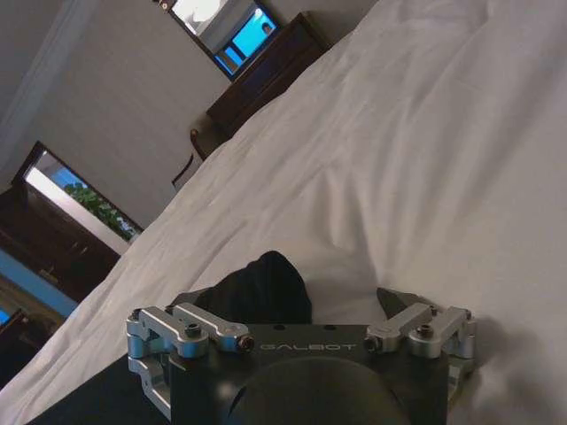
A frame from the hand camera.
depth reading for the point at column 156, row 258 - 0.61 meters
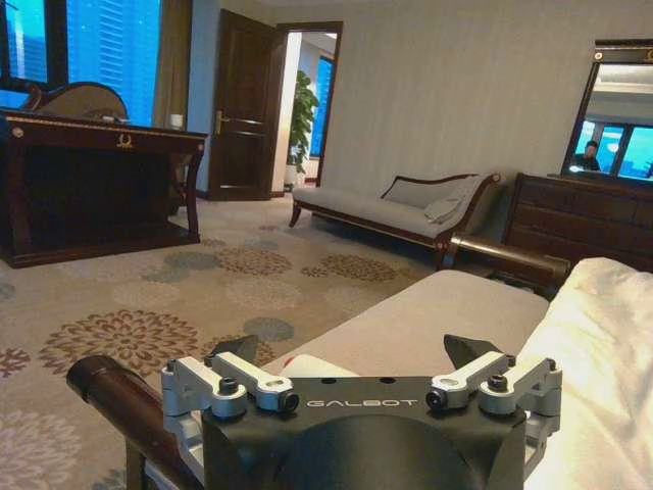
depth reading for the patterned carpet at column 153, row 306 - 1.97 meters
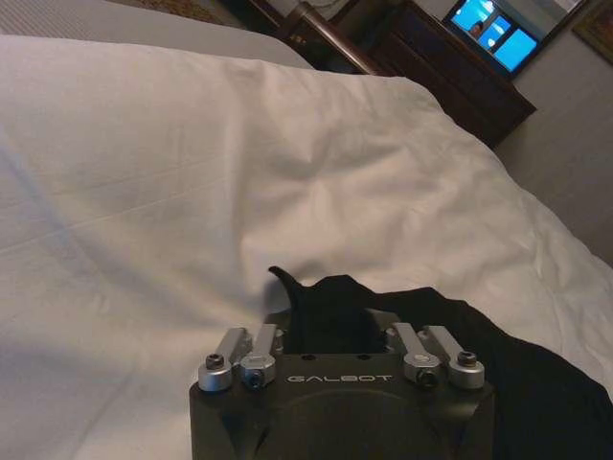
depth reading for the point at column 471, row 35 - 2.85 meters
